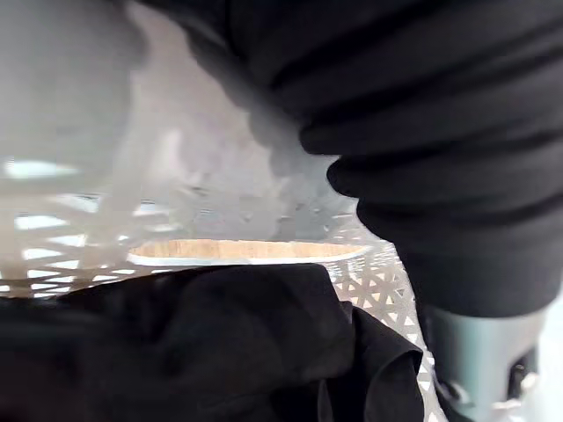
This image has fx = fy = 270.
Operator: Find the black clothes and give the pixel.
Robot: (221, 344)
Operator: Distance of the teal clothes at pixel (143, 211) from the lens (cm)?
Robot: I can't find the teal clothes in this picture.
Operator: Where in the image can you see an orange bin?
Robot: I can't answer that: there isn't an orange bin in the photo.
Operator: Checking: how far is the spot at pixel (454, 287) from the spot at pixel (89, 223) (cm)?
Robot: Around 10.9 cm, point to point.
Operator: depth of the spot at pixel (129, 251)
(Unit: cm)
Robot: Close to 10.7 cm.
